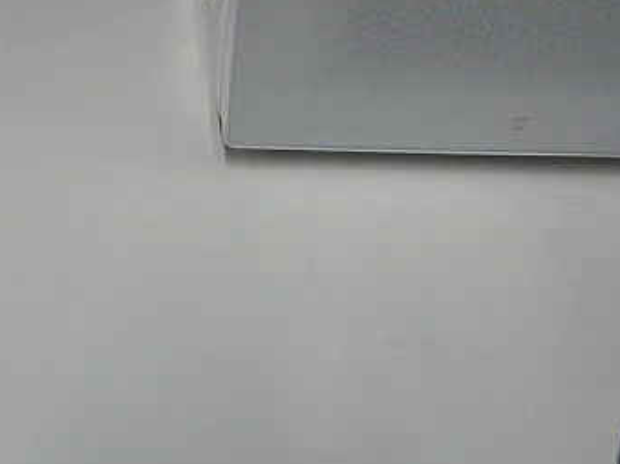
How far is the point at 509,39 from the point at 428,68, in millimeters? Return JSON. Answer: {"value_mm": 42}
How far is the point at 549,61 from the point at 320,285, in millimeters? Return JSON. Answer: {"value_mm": 168}
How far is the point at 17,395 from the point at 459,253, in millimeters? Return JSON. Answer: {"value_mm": 242}
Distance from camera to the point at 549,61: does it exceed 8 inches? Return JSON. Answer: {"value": true}
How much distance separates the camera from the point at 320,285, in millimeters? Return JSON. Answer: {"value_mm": 468}
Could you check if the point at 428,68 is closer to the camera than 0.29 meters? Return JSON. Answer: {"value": false}
